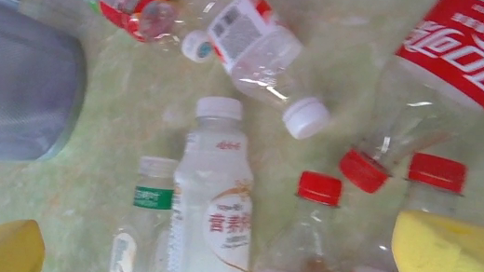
<question>Does moving the red-labelled bottle at 437,178 a short way to the left in the image take it farther from the red cap at 317,187?
[A] yes [B] no</question>
<answer>[B]</answer>
<question>To bring the red-labelled bottle at 437,178 and the gripper together by moving only the gripper, which way should it go in the camera view: left or right?
[A] right [B] left</question>
<answer>[A]</answer>
<question>Of the two sideways gaps around the red cap at 317,187, is the gap to the left border the larger one?
[A] yes [B] no</question>
<answer>[A]</answer>
